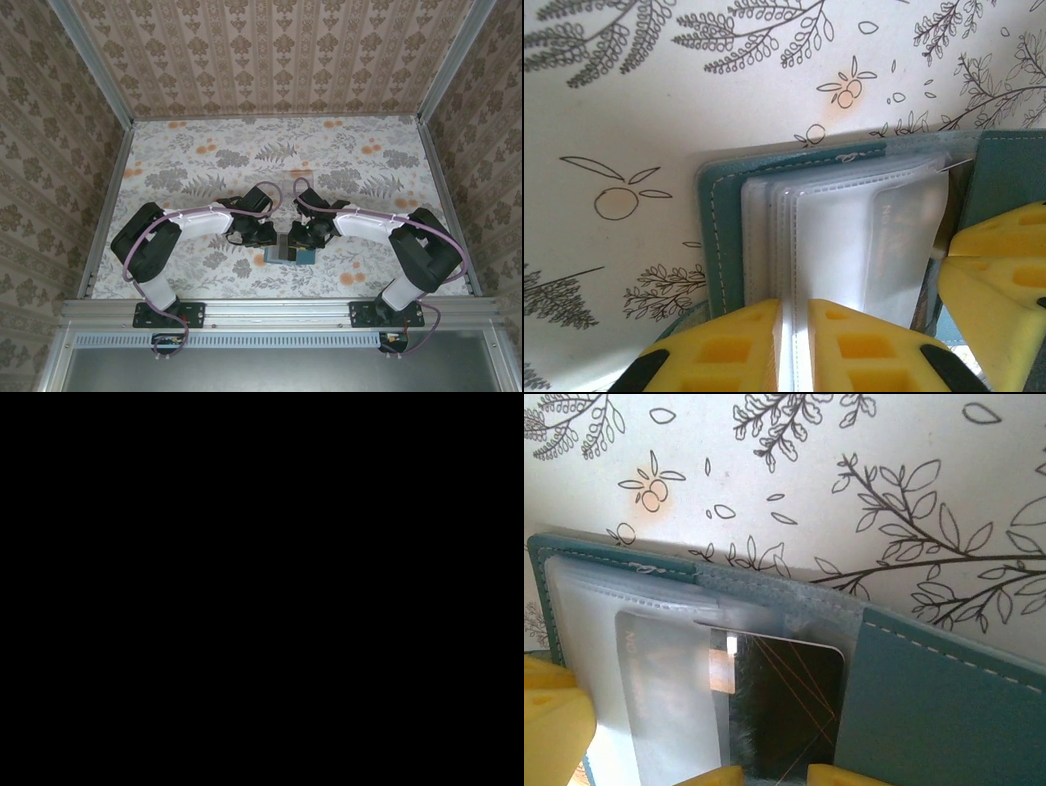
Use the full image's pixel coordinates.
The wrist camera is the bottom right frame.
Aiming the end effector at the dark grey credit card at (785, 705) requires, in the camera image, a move up.
